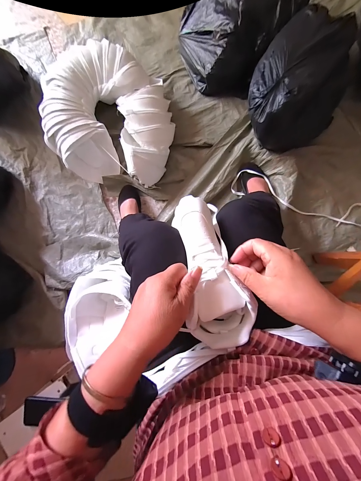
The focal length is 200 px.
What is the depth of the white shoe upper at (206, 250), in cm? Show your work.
Opposite edges: (201, 198), (223, 349)
True size ≈ 24.2 cm
Size in the image = √((223 - 201)² + (349 - 198)²) = 153 px
Distance from the camera = focal length × true size / size in the image = 200 × 24.2 / 153 = 31.6 cm
